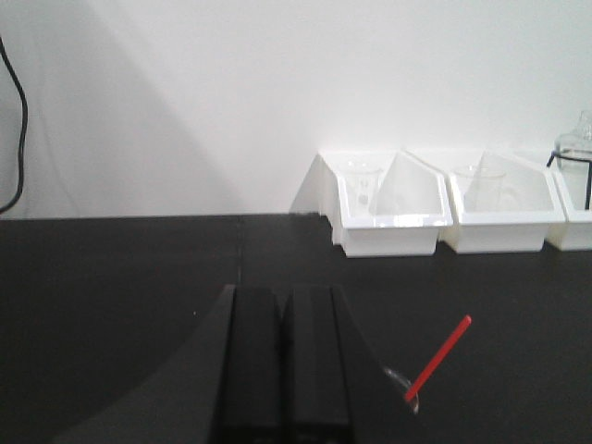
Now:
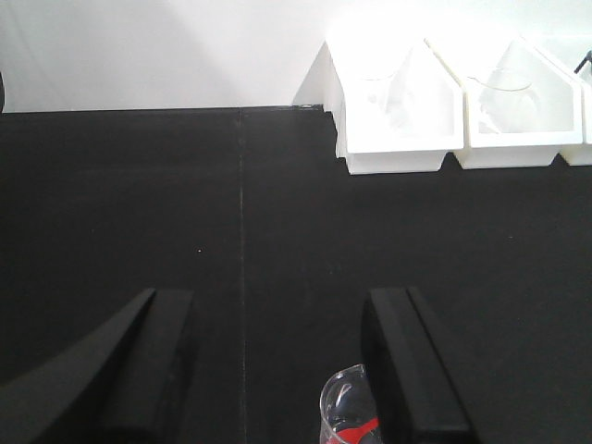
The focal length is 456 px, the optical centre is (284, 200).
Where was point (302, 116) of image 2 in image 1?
[299, 220]
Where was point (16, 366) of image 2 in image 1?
out of view
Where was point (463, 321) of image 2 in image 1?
[476, 368]
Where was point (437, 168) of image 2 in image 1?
[431, 252]
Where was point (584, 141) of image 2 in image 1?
[566, 219]
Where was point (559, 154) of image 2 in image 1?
[547, 241]
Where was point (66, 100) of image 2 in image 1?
[78, 208]
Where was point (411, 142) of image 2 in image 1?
[402, 220]
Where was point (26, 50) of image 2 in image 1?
[50, 161]
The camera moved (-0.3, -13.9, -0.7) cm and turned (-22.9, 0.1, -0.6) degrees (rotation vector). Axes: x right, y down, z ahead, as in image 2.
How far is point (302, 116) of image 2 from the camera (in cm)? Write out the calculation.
Match in image 1: (299, 220)
Lens distortion: small
Without the rotation = (299, 220) rotated by (22.9, -0.1, 0.6) degrees = (300, 31)
Parallax in y = 31 - 116 = -85 px
Pixels from centre = 31 - 200 = -169 px
Depth = (focal length * move down - pixels from centre * move ahead) / parallax = (456 * (-13.9) - (-169) * (-0.7)) / (-85) = (-6338.4 - 118.3) / (-85) = -6456.7 / (-85) = 76.0 cm
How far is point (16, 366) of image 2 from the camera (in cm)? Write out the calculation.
Match in image 1: out of view, so can't triangulate
Depth ≈ 41.1 cm
